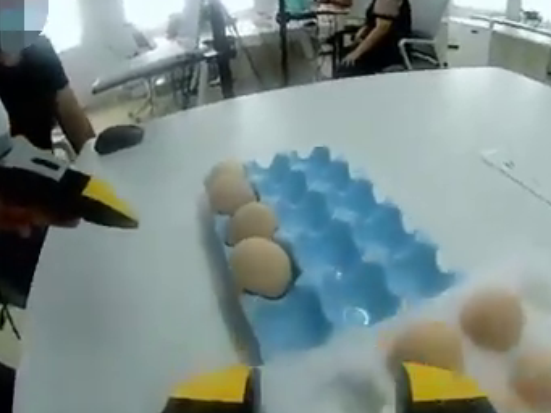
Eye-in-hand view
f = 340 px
> Determine whether the tan egg at x=260, y=263 is narrower than 9 cm.
a) Yes
b) No
a
> Let me know the depth of the blue egg tray at x=364, y=266.
a) 12 cm
b) 24 cm
b
